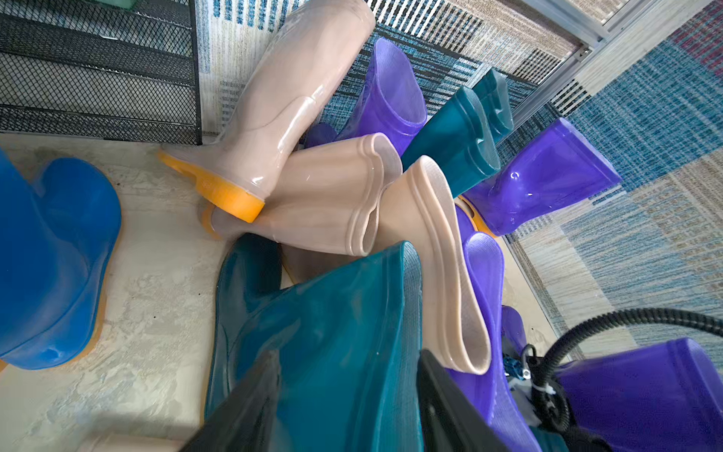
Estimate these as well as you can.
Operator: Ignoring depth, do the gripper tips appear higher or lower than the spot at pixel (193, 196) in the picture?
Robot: lower
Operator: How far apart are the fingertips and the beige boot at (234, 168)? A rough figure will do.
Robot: 246 millimeters
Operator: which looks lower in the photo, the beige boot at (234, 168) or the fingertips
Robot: the fingertips
